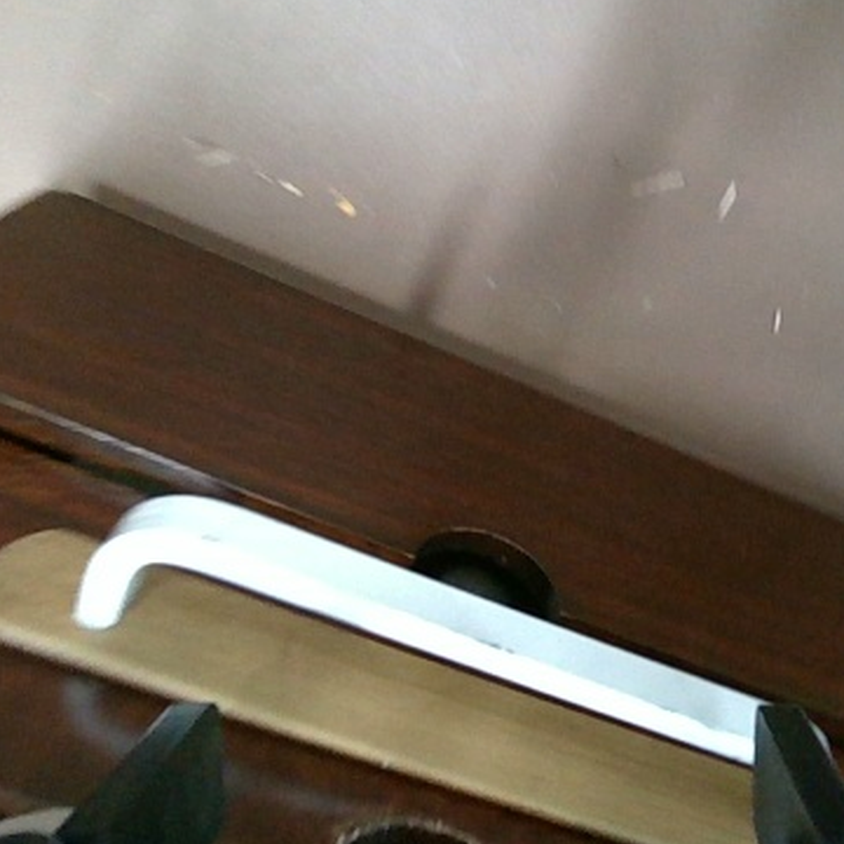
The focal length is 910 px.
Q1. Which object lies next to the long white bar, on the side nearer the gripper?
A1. A long tan strip with a rounded end lies next to the white bar.

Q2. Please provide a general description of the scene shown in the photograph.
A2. The photograph shows a dark brown wooden surface with a long white handle-shaped bar and a tan, rounded-ended strip. A pale wall with several chips or marks stands behind the wood. The dark tips of a gripper are visible along the lower edge of the view.

Q3. Where is the handle bar at (x=423, y=599) left-right relative to the gripper fingers, and how far?
A3. 14 millimetres to the left.

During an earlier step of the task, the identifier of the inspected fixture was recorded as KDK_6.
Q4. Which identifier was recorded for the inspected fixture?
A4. KDK_6

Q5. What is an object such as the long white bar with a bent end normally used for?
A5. Gripping and pulling something open

Q6. how far in front of the tool tip is the brass-coloured plate at (x=327, y=681), along the approach
A6. 26 millimetres.

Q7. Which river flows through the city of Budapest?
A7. The Danube flows through Budapest.

